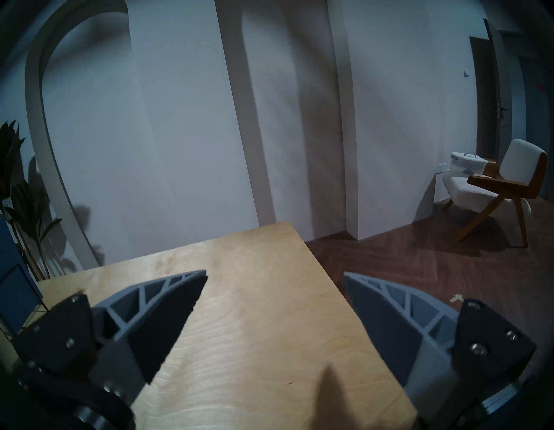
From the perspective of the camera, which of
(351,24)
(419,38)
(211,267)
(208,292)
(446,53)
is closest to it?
(208,292)

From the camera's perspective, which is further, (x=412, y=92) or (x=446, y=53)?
(x=446, y=53)

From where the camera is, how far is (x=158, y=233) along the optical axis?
150.4cm

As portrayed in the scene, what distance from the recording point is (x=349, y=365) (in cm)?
22.6

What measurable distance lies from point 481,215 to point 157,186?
2.35 m

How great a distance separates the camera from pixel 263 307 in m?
0.33

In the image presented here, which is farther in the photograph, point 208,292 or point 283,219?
point 283,219

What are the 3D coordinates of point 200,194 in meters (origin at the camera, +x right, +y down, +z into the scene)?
(-0.465, -0.133, 1.316)

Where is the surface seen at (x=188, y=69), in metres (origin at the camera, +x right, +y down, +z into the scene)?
(-0.470, -0.806, 1.053)

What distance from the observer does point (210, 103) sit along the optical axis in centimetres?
114.6

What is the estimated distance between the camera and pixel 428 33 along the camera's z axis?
126.1cm

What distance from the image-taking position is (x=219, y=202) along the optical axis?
136.8 centimetres

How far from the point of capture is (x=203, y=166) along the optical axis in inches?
49.77

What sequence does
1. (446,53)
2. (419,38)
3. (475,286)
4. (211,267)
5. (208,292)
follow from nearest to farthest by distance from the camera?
(208,292) < (211,267) < (475,286) < (419,38) < (446,53)

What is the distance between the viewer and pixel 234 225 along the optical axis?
1.45 metres

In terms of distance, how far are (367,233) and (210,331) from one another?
1.69 m

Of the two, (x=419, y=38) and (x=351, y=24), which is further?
(x=419, y=38)

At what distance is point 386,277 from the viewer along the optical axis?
52.24 inches

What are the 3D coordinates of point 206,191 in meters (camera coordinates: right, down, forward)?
(-0.429, -0.152, 1.318)

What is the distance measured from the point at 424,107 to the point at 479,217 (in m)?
0.94

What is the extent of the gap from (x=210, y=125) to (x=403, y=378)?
133.5 centimetres

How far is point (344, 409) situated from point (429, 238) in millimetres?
1842

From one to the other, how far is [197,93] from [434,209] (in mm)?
2309
